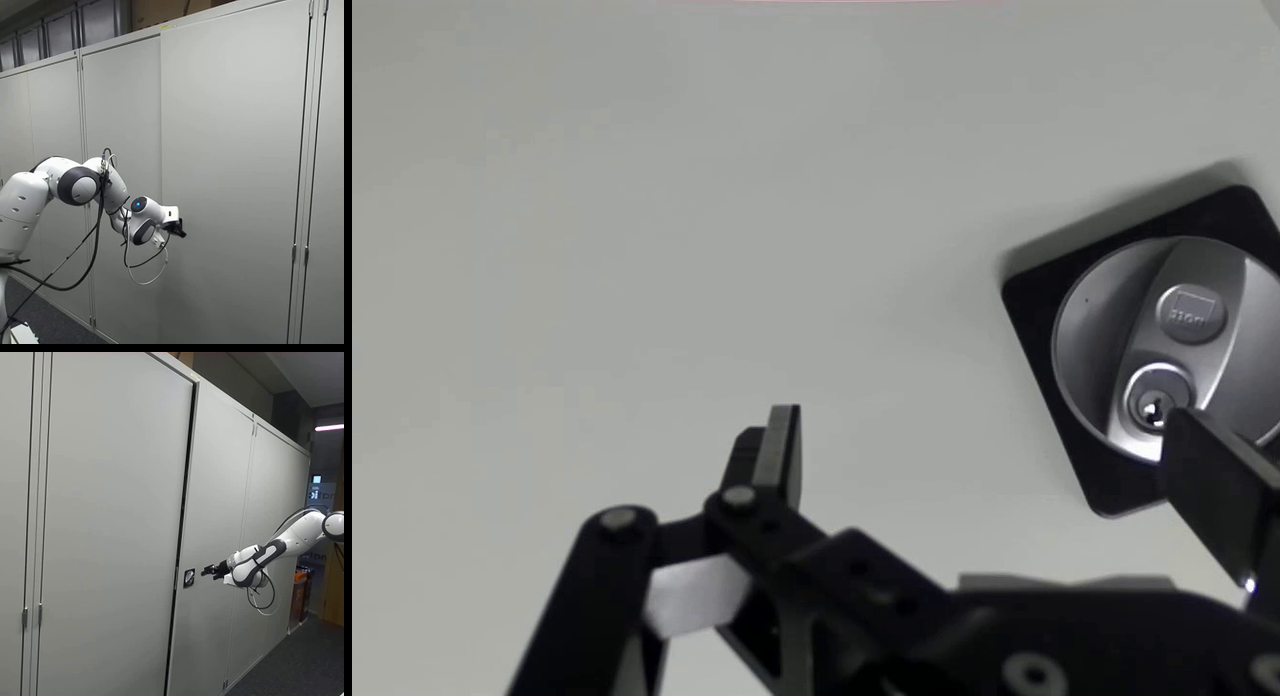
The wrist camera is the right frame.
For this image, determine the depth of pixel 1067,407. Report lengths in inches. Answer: 8.7 inches
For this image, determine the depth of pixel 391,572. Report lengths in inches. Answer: 11.9 inches
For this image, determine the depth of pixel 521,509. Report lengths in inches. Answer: 11.3 inches
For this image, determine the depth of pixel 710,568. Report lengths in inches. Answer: 4.3 inches
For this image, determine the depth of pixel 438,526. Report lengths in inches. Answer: 11.8 inches
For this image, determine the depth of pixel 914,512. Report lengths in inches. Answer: 9.3 inches
